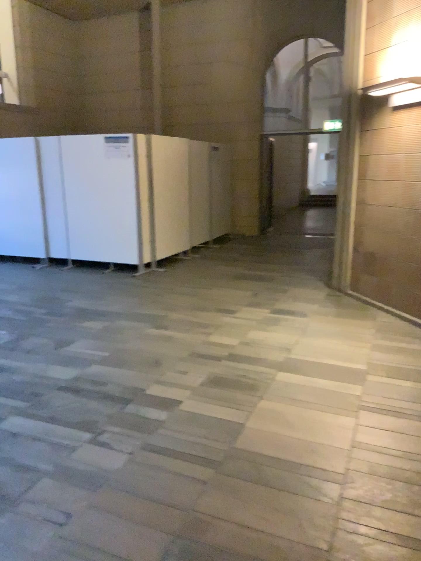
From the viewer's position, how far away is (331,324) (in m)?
4.45

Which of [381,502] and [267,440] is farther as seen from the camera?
[267,440]

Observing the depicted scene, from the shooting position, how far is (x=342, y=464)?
7.81ft

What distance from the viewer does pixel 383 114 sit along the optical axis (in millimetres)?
4672

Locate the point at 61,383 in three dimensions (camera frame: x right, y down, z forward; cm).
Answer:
(-103, 76, 326)

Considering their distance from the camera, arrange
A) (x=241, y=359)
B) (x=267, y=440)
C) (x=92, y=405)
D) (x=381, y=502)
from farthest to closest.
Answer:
(x=241, y=359), (x=92, y=405), (x=267, y=440), (x=381, y=502)

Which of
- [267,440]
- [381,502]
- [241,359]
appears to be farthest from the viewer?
[241,359]

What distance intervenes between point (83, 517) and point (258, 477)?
0.83 m

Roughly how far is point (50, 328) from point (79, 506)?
8.34 ft

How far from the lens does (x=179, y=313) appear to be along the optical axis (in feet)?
15.6

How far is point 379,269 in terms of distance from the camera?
493 centimetres

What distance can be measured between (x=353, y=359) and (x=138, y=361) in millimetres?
1666

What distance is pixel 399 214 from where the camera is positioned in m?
4.53

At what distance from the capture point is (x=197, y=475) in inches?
90.2

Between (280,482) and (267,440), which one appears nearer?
(280,482)

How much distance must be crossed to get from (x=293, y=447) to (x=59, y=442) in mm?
1273

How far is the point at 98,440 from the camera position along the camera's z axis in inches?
102

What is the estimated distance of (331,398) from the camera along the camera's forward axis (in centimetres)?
304

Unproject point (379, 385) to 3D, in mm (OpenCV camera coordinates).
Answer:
(1163, 763, 3215)

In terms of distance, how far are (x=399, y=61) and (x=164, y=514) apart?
4.31 metres

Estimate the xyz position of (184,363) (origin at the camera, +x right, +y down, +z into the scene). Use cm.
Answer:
(-19, 68, 359)

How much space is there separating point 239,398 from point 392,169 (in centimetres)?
288

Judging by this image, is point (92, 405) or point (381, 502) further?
point (92, 405)
